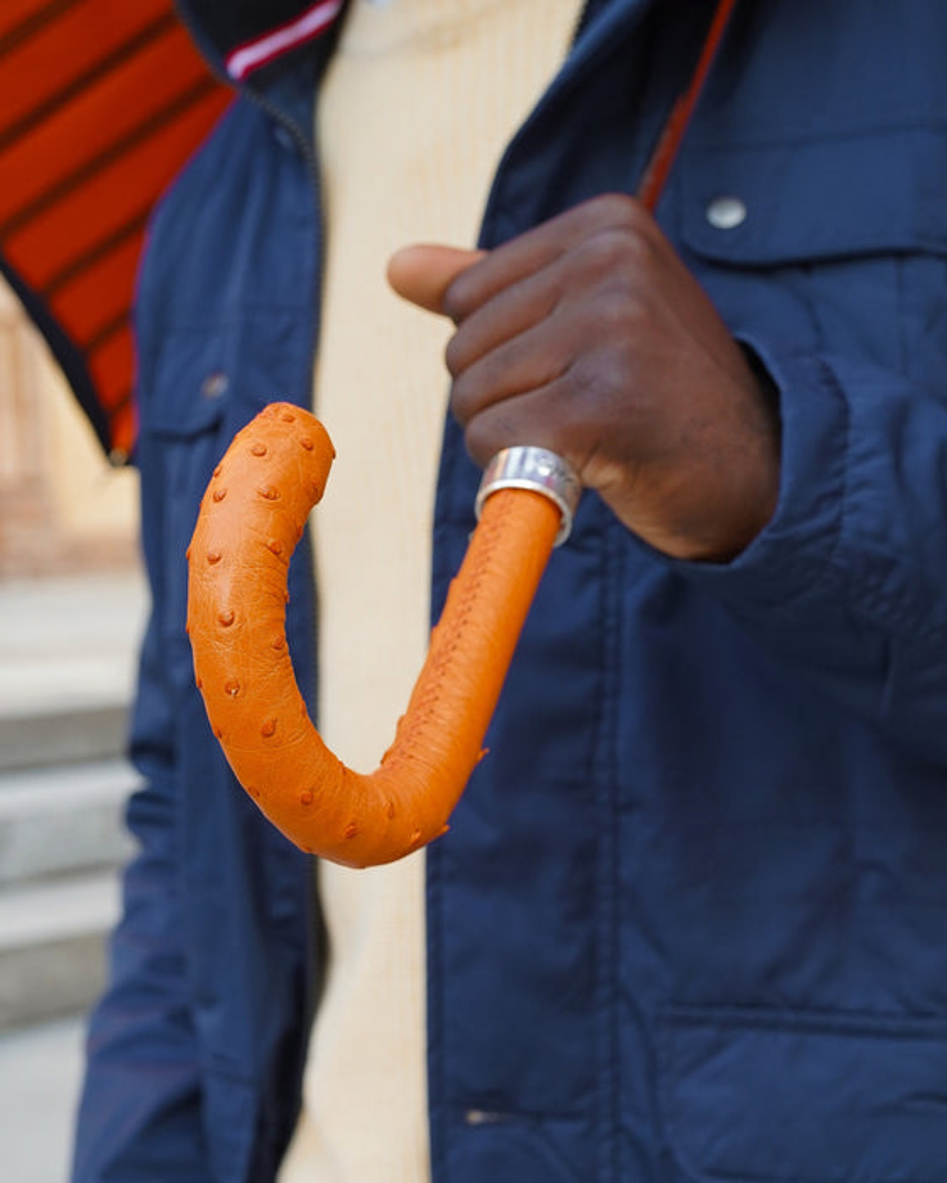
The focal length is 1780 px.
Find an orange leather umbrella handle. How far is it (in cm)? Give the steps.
Location: (262, 658)
Opposite edges: (323, 428), (347, 864)
Size in pixels = sqrt((347 - 323)^2 + (864 - 428)^2) = 437 px
Real size ≈ 12.5 cm
Distance = focal length * real size / size in pixels = 1780 * 12.5 / 437 = 50.9 cm
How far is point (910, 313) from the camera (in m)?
0.73
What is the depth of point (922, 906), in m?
0.74
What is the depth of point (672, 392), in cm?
61.8
